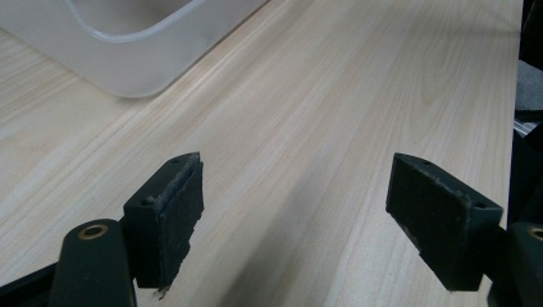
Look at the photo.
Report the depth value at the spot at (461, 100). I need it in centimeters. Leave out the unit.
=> 22.5
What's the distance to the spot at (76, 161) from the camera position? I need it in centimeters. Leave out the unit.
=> 14.3
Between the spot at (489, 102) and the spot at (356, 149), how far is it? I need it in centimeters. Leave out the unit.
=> 14.2
